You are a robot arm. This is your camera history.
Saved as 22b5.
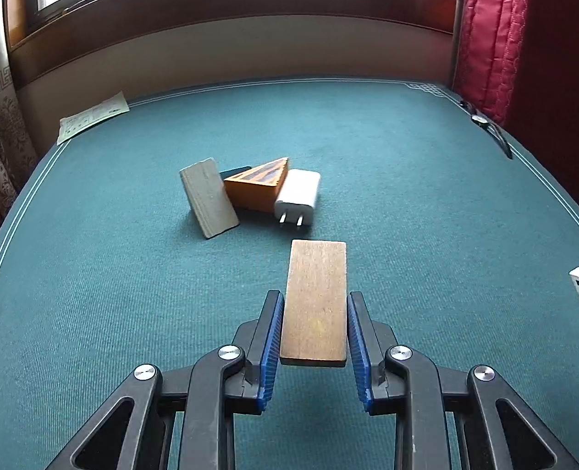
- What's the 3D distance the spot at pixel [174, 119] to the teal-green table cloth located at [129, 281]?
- Straight line: 0.265 m.
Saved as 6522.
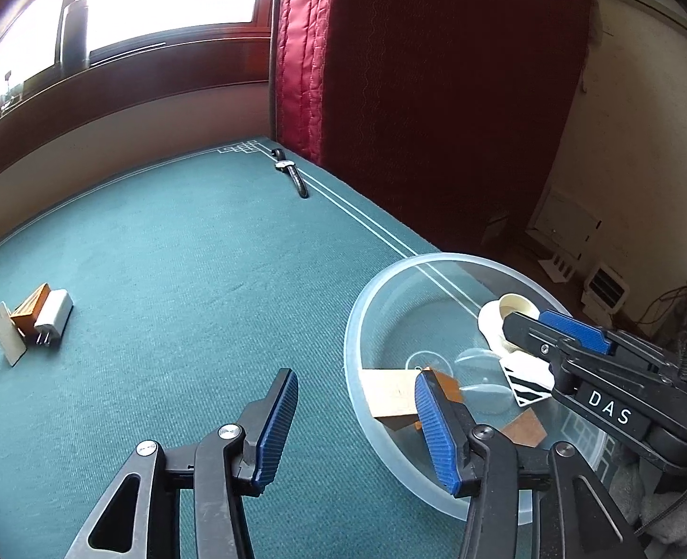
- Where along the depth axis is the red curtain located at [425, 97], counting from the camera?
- Estimated at 0.470 m.
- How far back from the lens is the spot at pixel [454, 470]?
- Approximately 0.061 m.
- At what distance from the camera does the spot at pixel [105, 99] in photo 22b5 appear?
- Looks like 0.450 m.
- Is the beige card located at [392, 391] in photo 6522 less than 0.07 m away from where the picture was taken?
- No.
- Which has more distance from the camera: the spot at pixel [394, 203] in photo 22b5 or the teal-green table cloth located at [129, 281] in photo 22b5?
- The spot at pixel [394, 203] in photo 22b5, I'd say.
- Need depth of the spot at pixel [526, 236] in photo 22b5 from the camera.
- The camera is 0.209 m from the spot at pixel [526, 236] in photo 22b5.
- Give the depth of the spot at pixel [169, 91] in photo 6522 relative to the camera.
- 0.410 m from the camera.
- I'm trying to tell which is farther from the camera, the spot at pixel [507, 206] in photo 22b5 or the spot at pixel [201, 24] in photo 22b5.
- The spot at pixel [201, 24] in photo 22b5 is deeper.
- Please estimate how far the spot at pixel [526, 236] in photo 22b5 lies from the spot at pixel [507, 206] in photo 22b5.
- I'd say 0.043 m.
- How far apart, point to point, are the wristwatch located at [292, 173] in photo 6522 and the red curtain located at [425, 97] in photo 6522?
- It's about 0.317 m.
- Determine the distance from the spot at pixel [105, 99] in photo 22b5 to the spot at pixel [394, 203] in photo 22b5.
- Roughly 0.587 m in a straight line.
